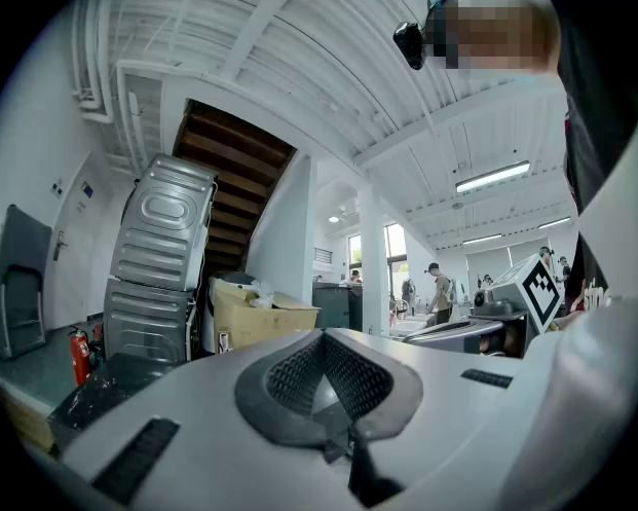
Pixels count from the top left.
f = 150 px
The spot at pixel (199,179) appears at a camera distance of 84 cm.
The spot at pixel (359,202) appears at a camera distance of 211 cm.
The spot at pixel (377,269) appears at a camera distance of 170 cm.
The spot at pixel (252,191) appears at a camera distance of 180 cm.
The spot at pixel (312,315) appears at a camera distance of 94 cm.
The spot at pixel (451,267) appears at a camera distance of 488 cm.
